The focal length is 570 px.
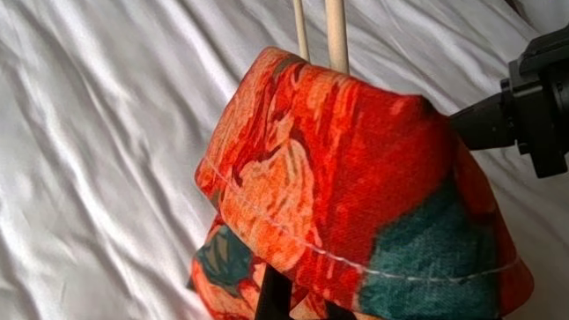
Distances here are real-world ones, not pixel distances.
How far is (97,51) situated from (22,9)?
0.273 ft

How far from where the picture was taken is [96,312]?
0.419 meters

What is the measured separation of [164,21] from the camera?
585mm

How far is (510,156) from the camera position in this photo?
594 millimetres

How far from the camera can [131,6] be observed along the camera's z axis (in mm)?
584

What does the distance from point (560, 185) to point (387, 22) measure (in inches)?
10.40

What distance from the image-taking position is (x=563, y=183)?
59.0cm

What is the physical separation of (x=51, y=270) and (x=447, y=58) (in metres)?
0.476

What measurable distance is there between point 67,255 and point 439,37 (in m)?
0.476

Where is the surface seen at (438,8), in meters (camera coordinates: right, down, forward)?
(0.190, -0.187, 0.703)

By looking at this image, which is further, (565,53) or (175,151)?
(175,151)

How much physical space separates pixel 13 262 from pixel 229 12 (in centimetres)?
33.2

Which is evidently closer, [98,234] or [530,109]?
[530,109]

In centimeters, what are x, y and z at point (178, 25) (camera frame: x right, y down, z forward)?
(-10.8, -13.7, 58.7)

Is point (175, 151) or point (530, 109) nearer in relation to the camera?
point (530, 109)

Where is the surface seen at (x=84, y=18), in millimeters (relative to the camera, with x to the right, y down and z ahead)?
(-195, -138, 563)

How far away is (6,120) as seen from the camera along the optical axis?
1.592 ft

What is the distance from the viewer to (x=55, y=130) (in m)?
0.491

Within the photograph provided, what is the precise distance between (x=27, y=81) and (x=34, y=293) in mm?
195

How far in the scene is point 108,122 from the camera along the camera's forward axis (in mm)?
508

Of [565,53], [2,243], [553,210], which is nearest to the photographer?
[565,53]

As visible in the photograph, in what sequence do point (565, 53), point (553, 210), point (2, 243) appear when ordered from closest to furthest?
point (565, 53), point (2, 243), point (553, 210)

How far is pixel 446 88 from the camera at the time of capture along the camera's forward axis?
632 mm
